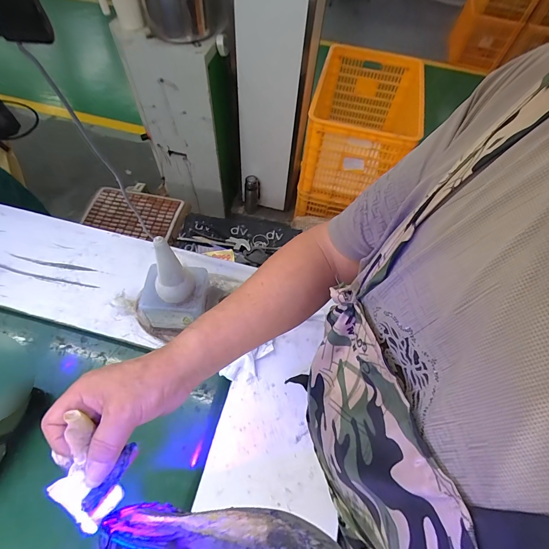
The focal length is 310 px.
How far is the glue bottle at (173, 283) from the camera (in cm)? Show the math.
Opposite edges: (168, 244), (147, 325)
Actual span ≈ 15.6 cm
Span in the image = √((168 − 147)² + (325 − 244)²) = 84 px
Distance from the camera = focal length × actual span / span in the image = 310 × 15.6 / 84 = 57.6 cm
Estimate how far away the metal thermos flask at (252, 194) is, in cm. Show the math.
Opposite edges: (251, 175), (251, 214)
Actual span ≈ 20.5 cm
Span in the image = 214 − 175 = 39 px
Distance from the camera = focal length × actual span / span in the image = 310 × 20.5 / 39 = 162.9 cm
